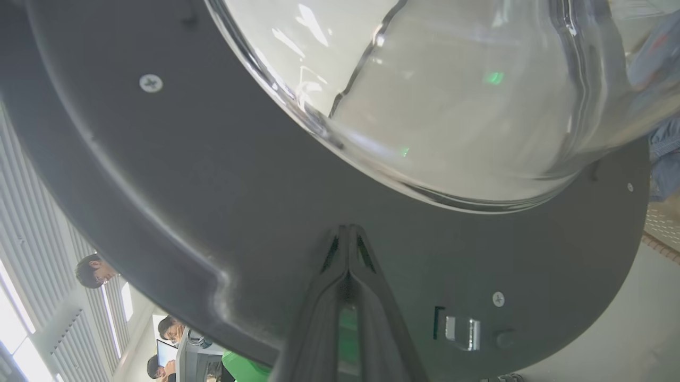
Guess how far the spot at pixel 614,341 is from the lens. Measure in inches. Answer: 14.7 inches
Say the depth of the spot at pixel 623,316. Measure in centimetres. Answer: 37.1 centimetres
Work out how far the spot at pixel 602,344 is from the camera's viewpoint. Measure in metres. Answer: 0.388 metres
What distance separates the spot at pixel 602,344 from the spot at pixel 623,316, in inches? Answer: 2.3 inches
